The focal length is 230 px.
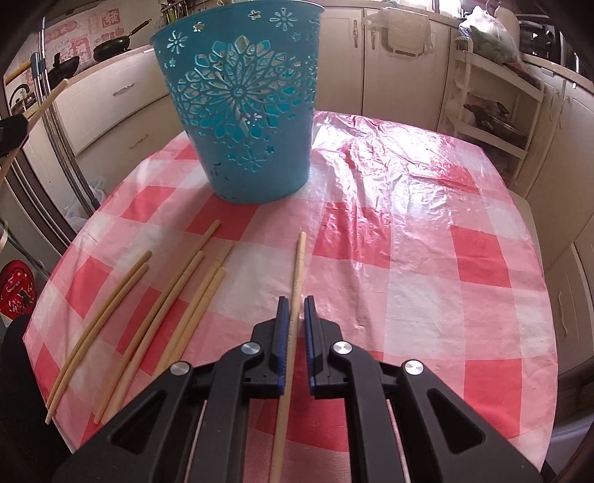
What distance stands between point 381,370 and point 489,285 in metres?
0.125

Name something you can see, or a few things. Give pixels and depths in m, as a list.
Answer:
- chopstick (299, 268): 0.148 m

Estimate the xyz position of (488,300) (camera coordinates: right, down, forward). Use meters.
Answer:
(0.136, 0.036, 0.116)

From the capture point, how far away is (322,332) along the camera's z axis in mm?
92

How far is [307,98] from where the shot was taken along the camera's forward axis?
141 mm

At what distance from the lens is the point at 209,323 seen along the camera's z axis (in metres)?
0.127

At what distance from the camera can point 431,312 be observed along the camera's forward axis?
0.120m

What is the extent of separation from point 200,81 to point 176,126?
147.7 cm

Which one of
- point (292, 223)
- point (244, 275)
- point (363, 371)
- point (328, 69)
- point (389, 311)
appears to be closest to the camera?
point (363, 371)

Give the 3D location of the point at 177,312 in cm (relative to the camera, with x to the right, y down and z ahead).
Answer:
(-7.9, 4.2, 13.2)

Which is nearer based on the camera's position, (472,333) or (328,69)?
(472,333)

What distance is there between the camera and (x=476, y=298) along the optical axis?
0.392ft

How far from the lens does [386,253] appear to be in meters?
0.151

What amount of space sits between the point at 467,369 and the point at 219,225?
0.681 feet

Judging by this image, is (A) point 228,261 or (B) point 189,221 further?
(B) point 189,221

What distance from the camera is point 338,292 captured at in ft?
0.445

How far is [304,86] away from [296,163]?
0.066 metres

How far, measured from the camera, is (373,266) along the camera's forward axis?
14.5 centimetres
